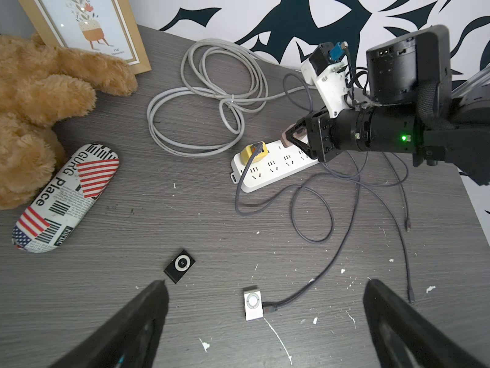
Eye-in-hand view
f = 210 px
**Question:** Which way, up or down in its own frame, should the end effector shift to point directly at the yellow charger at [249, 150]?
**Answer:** Down

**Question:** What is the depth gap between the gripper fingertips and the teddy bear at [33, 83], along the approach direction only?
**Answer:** 239 millimeters

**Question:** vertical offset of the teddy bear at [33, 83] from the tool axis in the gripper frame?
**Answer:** Up 69 millimeters

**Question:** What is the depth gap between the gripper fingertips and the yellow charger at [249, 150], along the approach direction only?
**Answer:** 287 millimeters

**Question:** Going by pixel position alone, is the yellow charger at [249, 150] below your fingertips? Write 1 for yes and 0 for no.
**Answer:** 0

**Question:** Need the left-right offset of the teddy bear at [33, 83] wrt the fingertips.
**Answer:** Left 310 millimeters

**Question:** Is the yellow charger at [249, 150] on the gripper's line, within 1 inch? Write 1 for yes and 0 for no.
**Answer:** 0

